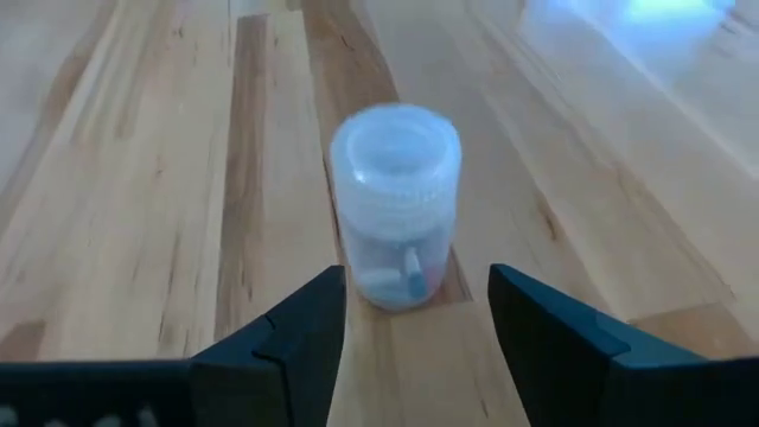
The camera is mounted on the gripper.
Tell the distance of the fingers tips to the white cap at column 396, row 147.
3.9 centimeters
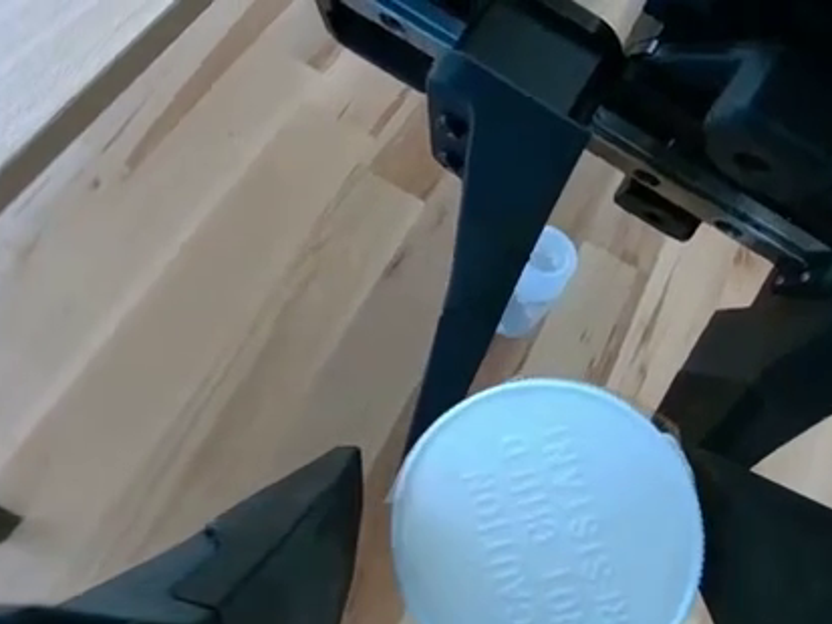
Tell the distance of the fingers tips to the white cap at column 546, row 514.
1.3 centimeters
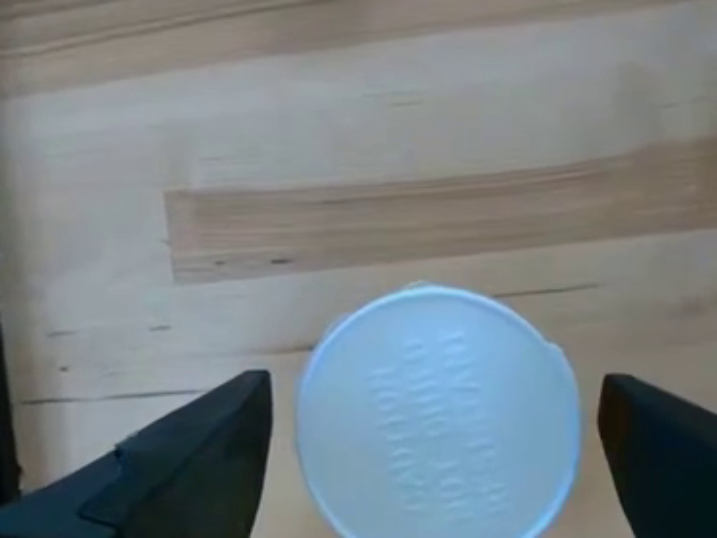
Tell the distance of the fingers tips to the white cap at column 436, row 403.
1.0 centimeters
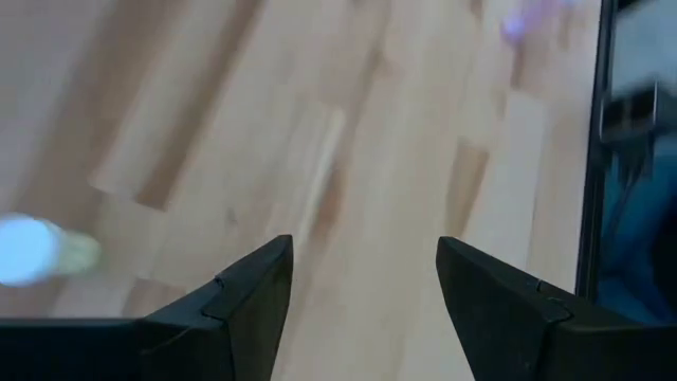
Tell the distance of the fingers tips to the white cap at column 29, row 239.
14.3 centimeters
